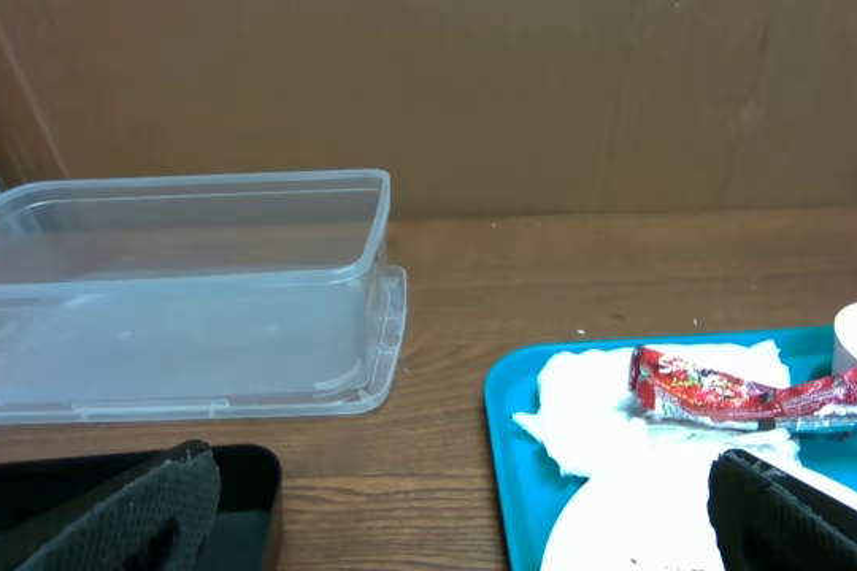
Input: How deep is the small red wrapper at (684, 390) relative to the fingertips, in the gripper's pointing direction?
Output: 18 cm.
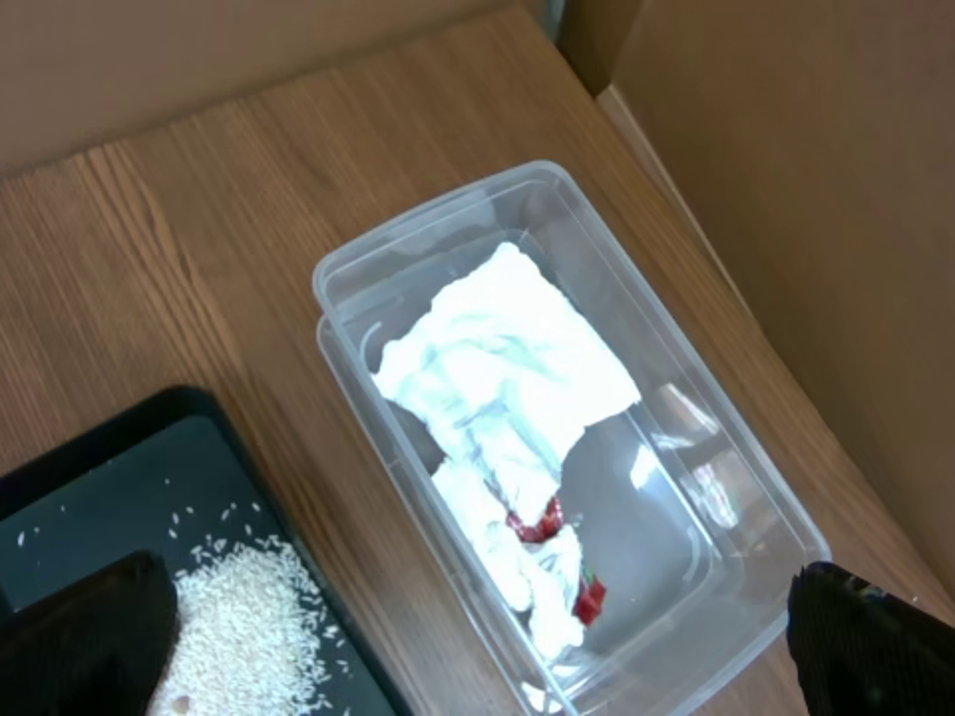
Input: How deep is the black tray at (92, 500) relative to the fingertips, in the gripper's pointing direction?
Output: 25 cm.
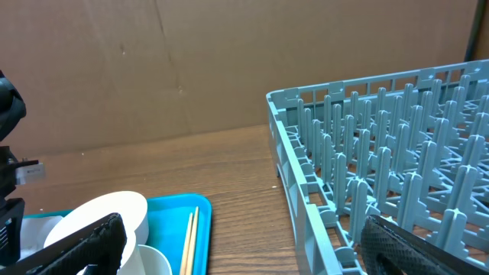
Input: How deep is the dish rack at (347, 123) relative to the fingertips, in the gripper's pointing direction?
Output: 28 cm.
